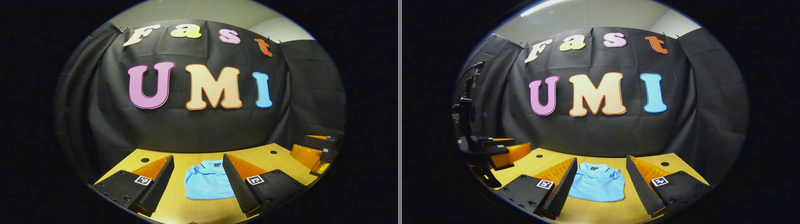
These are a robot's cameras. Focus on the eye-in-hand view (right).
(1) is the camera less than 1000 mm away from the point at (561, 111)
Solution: yes
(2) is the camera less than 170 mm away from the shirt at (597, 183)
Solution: no
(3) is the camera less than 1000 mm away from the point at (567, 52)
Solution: yes
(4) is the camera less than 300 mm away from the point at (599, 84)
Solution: no
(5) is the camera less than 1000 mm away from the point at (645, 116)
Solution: yes
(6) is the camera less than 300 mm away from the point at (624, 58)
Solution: no
